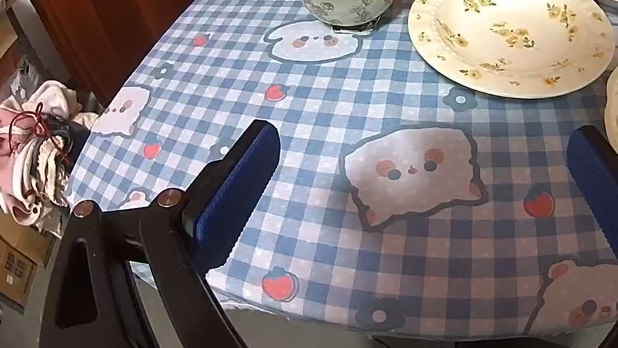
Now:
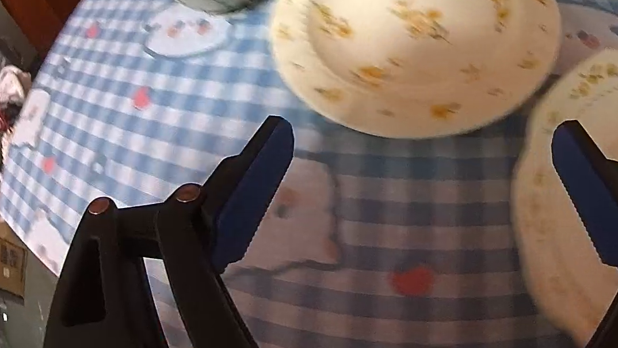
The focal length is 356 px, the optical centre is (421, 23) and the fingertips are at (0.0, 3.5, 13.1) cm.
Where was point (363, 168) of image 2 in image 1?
[491, 131]
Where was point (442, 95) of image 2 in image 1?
[546, 73]
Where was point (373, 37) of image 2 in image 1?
[482, 46]
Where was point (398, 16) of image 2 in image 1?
[497, 33]
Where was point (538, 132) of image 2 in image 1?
[613, 94]
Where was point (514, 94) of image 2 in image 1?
[593, 71]
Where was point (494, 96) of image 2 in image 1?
[581, 72]
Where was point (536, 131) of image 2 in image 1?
[612, 93]
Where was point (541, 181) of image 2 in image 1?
out of view
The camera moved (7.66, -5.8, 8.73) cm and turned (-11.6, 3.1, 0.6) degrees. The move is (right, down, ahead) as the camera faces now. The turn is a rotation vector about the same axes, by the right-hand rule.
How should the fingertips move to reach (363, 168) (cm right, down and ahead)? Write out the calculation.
Match in image 1: (491, 131)
Lens distortion: small
Corrected for the turn = (491, 131) rotated by (11.6, -3.1, -0.6) degrees = (470, 55)
Disparity in y = 55 - 168 = -113 px
Pixels from centre = 55 - 23 = 32 px
Depth = (focal length · move down - pixels from centre · move ahead) / disparity = (356 · (-5.8) - 32 · 8.73) / (-113) = (-2064.8 - 279.36) / (-113) = -2344.16 / (-113) = 20.7 cm
Right of the camera ≈ -3.6 cm
Down from the camera ≈ 9.1 cm
Offset = (right, down, depth) - fingertips = (-3.6, 9.1, 20.7) - (0.0, 3.5, 13.1) = (-3.6, 5.6, 7.6) cm
Would the fingertips close on that exact spot? no
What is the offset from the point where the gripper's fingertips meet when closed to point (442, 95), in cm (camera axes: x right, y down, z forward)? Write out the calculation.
Match in image 1: (546, 73)
Lens distortion: small
Corrected for the turn = (546, 73) rotated by (11.6, -3.1, -0.6) degrees = (524, -1)
Disparity in y = -1 - 95 = -96 px
Pixels from centre = -1 - 23 = -24 px
Depth = (focal length · move down - pixels from centre · move ahead) / disparity = (356 · (-5.8) - (-24) · 8.73) / (-96) = (-2064.8 - (-209.52)) / (-96) = -1855.28 / (-96) = 19.3 cm
Right of the camera = (x - centre x) · depth / focal length = (442 - 421) · 19.3 / 356 = 1.1 cm
Down from the camera = (y - centre y) · depth / focal length = (95 - 23) · 19.3 / 356 = 3.9 cm
Offset = (right, down, depth) - fingertips = (1.1, 3.9, 19.3) - (0.0, 3.5, 13.1) = (1.1, 0.4, 6.2) cm
Would the fingertips close on that exact spot? no
